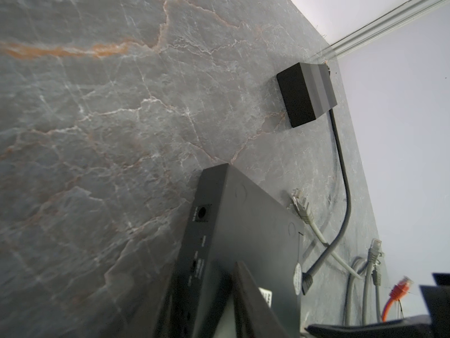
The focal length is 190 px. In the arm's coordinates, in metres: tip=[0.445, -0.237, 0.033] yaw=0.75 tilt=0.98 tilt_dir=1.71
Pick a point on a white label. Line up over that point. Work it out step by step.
White label: pixel (297, 275)
Where the gripper would land: (199, 276)
Error right in the picture ≈ 0.078 m
Error up in the picture ≈ -0.009 m
Picture right, in the arm's axes = (cos(yaw), sin(yaw)) = (cos(0.75), sin(0.75)) = (0.732, 0.682)
Picture up, in the arm's axes = (-sin(yaw), cos(yaw)) = (-0.682, 0.732)
Move = error right × picture right + error up × picture up = 0.078 × (0.732, 0.682) + (-0.009) × (-0.682, 0.732) = (0.063, 0.047) m
Goal = tip + move = (0.445, -0.237) + (0.063, 0.047) = (0.508, -0.190) m
Distance to move = √(0.063² + 0.047²) = 0.079 m
Lined up to begin with (within 0.02 m)? 0.079 ≥ 0.02, so no
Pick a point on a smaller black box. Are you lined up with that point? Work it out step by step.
Smaller black box: pixel (305, 83)
Where the gripper would land: (199, 276)
Error right in the picture ≈ 0.146 m
Error up in the picture ≈ 0.169 m
Picture right, in the arm's axes = (cos(yaw), sin(yaw)) = (cos(0.75), sin(0.75)) = (0.732, 0.682)
Picture up, in the arm's axes = (-sin(yaw), cos(yaw)) = (-0.682, 0.732)
Move = error right × picture right + error up × picture up = 0.146 × (0.732, 0.682) + 0.169 × (-0.682, 0.732) = (-0.008, 0.223) m
Goal = tip + move = (0.445, -0.237) + (-0.008, 0.223) = (0.437, -0.014) m
Distance to move = √((-0.008)² + 0.223²) = 0.223 m
Lined up (within 0.02 m)? 0.223 ≥ 0.02, so no
